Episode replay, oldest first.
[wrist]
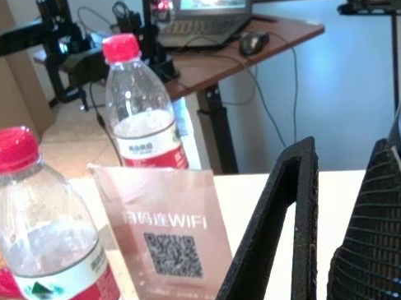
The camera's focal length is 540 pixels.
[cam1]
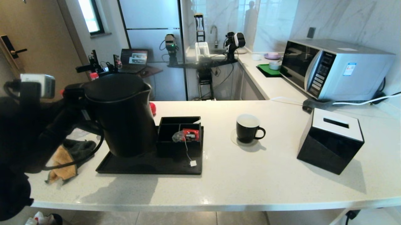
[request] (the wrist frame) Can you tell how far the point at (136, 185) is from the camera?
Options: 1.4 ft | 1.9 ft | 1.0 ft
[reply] 1.4 ft
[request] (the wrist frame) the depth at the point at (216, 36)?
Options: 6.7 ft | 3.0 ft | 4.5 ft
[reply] 4.5 ft
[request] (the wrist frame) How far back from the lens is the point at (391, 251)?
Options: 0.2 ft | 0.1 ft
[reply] 0.2 ft
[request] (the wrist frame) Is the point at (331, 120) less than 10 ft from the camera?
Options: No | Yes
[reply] Yes
